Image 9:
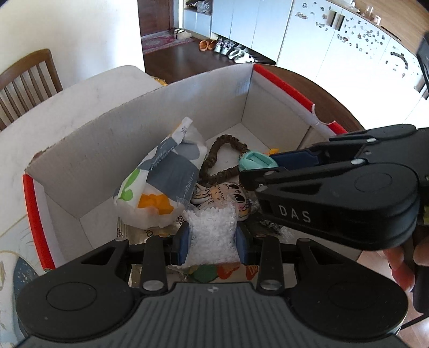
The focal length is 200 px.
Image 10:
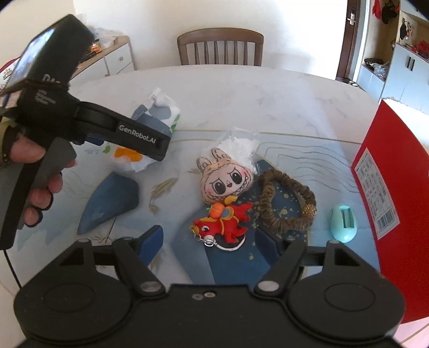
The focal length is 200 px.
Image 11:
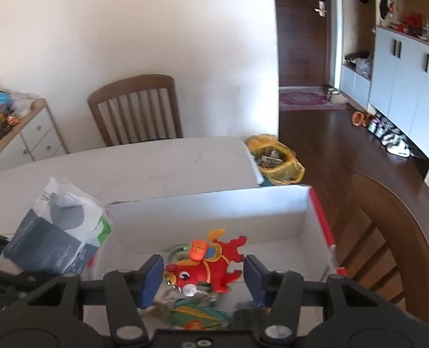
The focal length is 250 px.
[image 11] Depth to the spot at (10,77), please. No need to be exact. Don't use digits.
One thousand thirty-four millimetres.
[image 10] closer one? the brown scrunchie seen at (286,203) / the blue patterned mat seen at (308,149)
The brown scrunchie.
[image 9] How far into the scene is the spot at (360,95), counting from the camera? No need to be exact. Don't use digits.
One thousand one hundred twenty-nine millimetres.
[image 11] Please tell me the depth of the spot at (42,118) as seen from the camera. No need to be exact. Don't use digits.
One thousand one hundred thirty-four millimetres.
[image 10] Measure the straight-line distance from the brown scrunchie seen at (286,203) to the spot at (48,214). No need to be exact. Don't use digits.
Two hundred ninety-four millimetres.
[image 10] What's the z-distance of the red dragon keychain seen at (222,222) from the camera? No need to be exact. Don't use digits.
One hundred seventy millimetres.
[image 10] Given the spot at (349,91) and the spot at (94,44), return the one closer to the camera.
The spot at (349,91).
